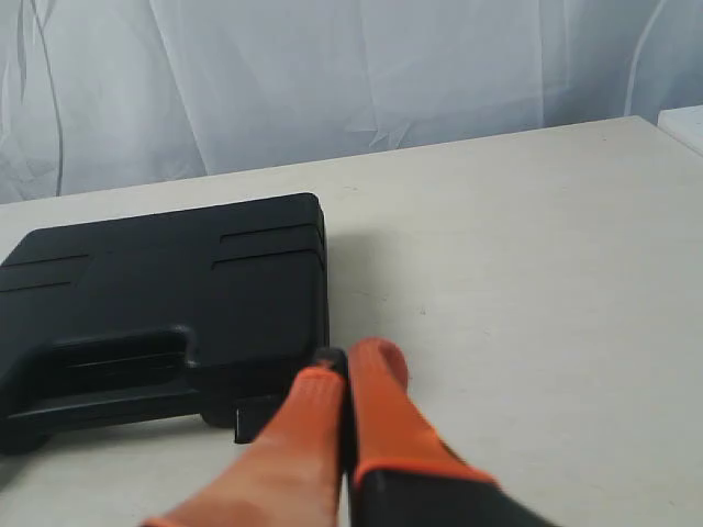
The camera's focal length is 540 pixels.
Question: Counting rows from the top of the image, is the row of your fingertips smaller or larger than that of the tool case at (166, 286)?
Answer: The row number is larger for the fingertips.

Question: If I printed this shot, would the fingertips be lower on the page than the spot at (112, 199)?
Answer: Yes.

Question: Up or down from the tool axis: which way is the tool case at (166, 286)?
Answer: The gripper should go down.

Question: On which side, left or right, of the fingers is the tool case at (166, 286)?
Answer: It's left for the tool case at (166, 286).

